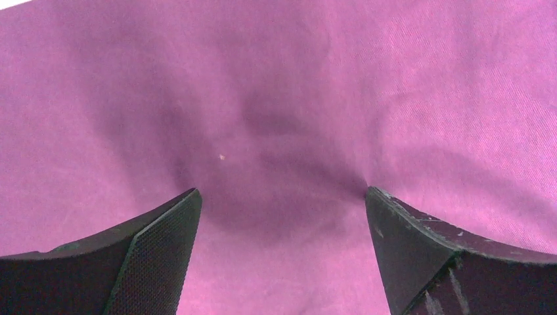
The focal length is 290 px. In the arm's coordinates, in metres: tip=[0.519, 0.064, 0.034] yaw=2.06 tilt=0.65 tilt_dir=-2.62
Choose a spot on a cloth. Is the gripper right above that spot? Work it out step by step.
Cloth: pixel (285, 103)
Spot straight below the gripper: (281, 187)
Offset right in the picture ≈ 0.002 m
Offset up in the picture ≈ 0.046 m
Picture right, in the arm's axes = (cos(yaw), sin(yaw)) = (cos(2.06), sin(2.06)) = (-0.470, 0.883)
Picture up, in the arm's axes = (-sin(yaw), cos(yaw)) = (-0.883, -0.470)
Move = offset right · picture right + offset up · picture up = 0.002 · (-0.470, 0.883) + 0.046 · (-0.883, -0.470) = (-0.042, -0.020) m
New position = tip + move = (0.519, 0.064) + (-0.042, -0.020) = (0.477, 0.044) m
Distance to move = √((-0.042)² + (-0.020)²) = 0.047 m
Lined up (within 0.02 m)? 0.047 ≥ 0.02, so no
